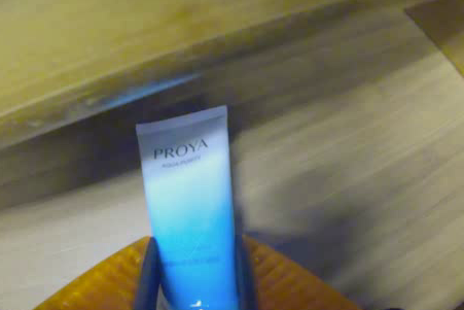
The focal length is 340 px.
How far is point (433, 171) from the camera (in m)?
0.17
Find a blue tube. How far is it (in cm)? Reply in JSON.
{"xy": [185, 235], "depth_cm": 14.0}
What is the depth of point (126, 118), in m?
0.21
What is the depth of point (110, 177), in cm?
19.2
